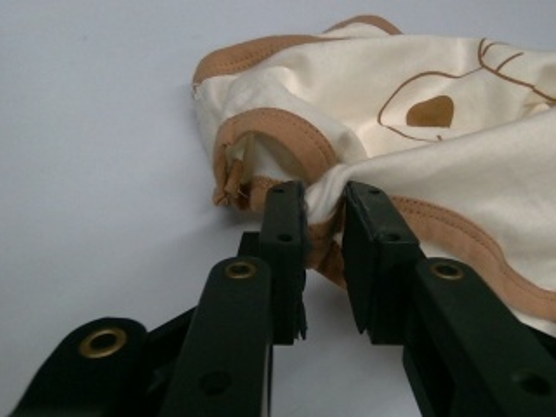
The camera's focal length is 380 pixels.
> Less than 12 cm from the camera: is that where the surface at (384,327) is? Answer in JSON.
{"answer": true}
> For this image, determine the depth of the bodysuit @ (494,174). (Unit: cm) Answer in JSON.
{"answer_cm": 10.4}
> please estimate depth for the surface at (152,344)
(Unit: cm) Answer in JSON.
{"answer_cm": 6.4}
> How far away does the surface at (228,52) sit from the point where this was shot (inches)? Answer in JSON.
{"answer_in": 6.0}
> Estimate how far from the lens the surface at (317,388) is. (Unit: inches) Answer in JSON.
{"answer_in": 4.8}
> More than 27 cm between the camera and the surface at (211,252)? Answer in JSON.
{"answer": false}
